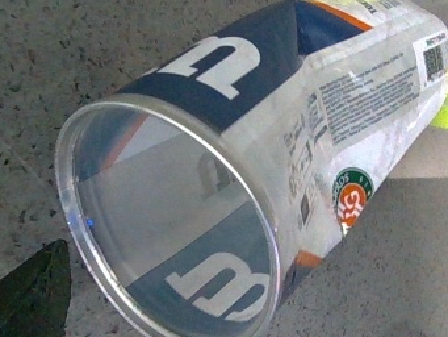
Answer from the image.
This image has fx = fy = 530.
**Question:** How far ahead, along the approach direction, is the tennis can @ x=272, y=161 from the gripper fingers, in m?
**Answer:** About 0.029 m.

